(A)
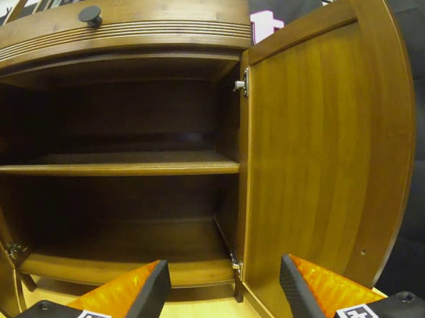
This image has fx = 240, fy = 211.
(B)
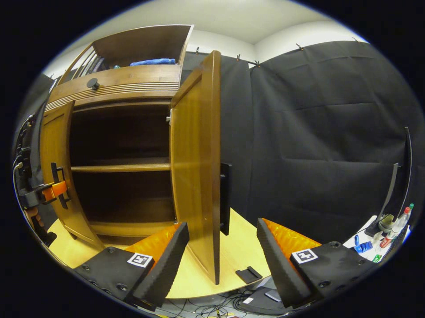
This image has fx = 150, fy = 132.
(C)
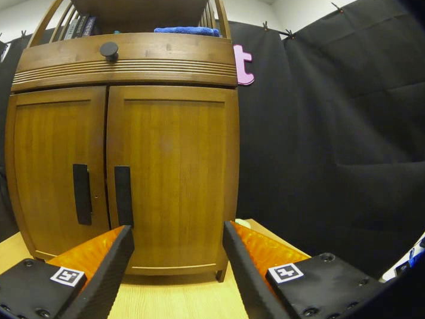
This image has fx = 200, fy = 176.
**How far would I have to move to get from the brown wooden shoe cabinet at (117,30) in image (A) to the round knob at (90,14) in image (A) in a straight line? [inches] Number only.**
2.5

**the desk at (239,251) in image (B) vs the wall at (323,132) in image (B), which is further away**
wall

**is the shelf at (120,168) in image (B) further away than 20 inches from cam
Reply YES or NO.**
NO

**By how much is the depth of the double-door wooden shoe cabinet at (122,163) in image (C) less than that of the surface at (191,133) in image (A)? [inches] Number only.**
15.2

